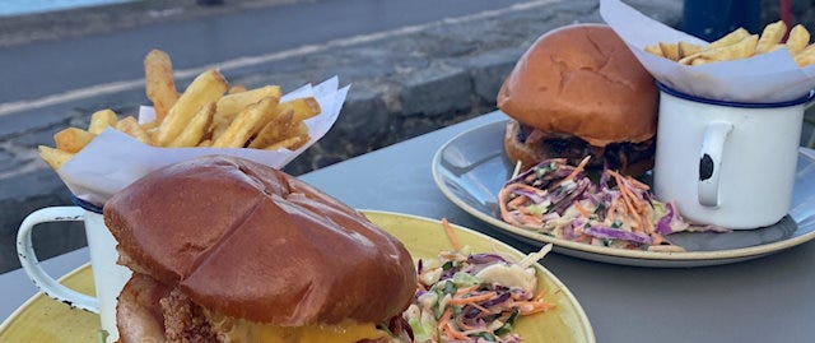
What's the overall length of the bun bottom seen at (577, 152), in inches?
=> 3.5 in.
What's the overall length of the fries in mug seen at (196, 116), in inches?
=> 5.4 in.
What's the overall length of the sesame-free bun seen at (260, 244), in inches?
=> 5.2 in.
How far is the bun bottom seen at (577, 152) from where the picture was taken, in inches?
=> 33.9 in.
